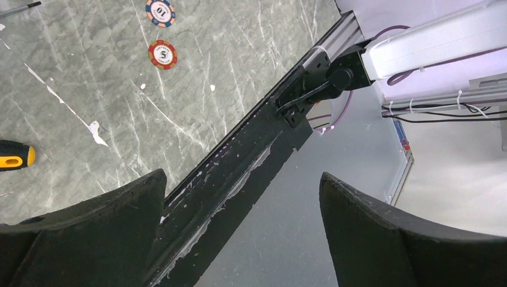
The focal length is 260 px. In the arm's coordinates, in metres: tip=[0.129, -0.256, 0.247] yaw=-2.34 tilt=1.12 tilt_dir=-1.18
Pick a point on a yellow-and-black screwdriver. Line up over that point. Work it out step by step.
Yellow-and-black screwdriver: at (16, 152)
Going straight down, the gripper lands at: (131, 169)
Offset right in the picture ≈ -0.110 m
Offset up in the picture ≈ 0.016 m
Picture right, in the arm's axes = (cos(yaw), sin(yaw)) = (cos(-2.34), sin(-2.34)) = (-0.696, -0.718)
Picture up, in the arm's axes = (-sin(yaw), cos(yaw)) = (0.718, -0.696)
Move = offset right × picture right + offset up × picture up = -0.110 × (-0.696, -0.718) + 0.016 × (0.718, -0.696) = (0.088, 0.068) m
New position = tip + move = (0.129, -0.256) + (0.088, 0.068) = (0.217, -0.188) m
Distance to move = √(0.088² + 0.068²) = 0.111 m
Lined up to begin with (within 0.02 m)? 0.111 ≥ 0.02, so no
